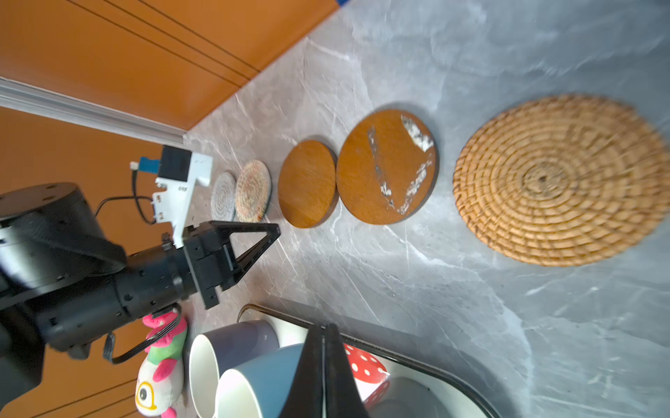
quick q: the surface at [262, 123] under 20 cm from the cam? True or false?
false

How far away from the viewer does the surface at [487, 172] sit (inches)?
around 7.1 in

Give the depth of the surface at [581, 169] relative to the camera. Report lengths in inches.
around 5.8 in

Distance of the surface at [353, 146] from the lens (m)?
around 0.259 m

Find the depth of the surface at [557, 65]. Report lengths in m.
around 0.163 m

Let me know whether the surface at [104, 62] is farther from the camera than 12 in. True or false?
true

